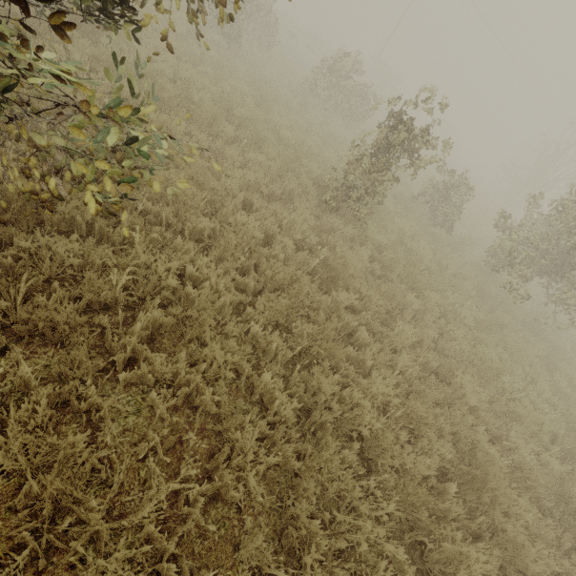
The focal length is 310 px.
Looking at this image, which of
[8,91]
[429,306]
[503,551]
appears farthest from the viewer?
[429,306]

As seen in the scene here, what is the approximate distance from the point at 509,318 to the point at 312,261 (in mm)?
6504

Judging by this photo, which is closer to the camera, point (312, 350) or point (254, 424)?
point (254, 424)

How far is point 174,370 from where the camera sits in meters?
3.02

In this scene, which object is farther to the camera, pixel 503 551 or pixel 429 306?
pixel 429 306

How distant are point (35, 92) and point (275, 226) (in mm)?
3978

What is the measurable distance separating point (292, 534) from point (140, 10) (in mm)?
14409

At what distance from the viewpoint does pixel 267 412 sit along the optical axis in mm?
3461

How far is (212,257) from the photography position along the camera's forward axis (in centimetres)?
444

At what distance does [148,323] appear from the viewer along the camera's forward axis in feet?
11.2

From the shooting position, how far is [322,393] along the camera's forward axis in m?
3.88

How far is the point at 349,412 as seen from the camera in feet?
12.9

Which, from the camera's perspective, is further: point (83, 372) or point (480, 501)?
point (480, 501)

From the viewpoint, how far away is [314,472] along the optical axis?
3059 mm

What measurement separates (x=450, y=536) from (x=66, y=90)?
8.06m

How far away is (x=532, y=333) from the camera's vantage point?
32.3ft

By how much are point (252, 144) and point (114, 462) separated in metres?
7.75

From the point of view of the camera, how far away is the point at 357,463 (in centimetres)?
353

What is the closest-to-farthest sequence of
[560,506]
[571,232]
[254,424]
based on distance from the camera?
1. [254,424]
2. [560,506]
3. [571,232]

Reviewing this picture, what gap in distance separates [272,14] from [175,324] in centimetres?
2013

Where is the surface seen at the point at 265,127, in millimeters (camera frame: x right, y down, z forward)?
(-672, -4797, 9214)

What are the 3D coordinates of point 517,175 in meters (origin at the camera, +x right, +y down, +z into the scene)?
(19.50, -9.51, 26.33)

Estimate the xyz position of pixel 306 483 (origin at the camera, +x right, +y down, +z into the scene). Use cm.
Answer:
(19, 199, 308)
